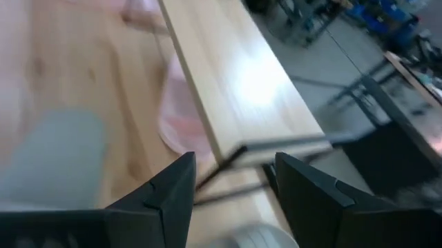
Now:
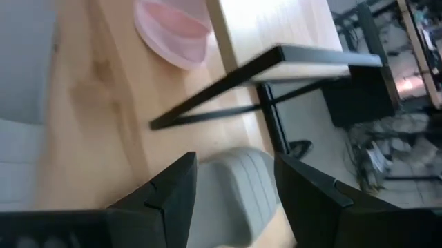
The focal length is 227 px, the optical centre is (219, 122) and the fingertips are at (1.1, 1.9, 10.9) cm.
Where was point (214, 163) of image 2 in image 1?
[226, 240]
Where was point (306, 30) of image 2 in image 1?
[283, 122]
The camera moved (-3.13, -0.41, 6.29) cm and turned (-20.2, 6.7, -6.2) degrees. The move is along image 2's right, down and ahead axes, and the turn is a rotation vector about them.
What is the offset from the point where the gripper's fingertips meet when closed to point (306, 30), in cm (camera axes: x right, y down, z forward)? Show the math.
Match in image 1: (283, 122)
Lens distortion: small
Corrected for the turn = (283, 122) rotated by (20.2, -6.7, 6.2) degrees = (262, 46)
Shift in x = 262 - 306 = -44 px
Pixels from centre = 262 - 219 = 43 px
Depth = (focal length * move right - pixels from centre * move ahead) / shift = (227 * (-3.13) - 43 * 6.29) / (-44) = (-710.51 - 270.47) / (-44) = -980.98 / (-44) = 22.3 cm
Right of the camera = (x - centre x) * depth / focal length = (306 - 219) * 22.3 / 227 = 8.5 cm
Down from the camera = (y - centre y) * depth / focal length = (30 - 122) * 22.3 / 227 = -9.0 cm
Offset = (right, down, depth) - fingertips = (8.5, -9.0, 22.3) - (1.1, 1.9, 10.9) = (7.4, -10.9, 11.4) cm
If I closed now, would that point be between the fingertips? no
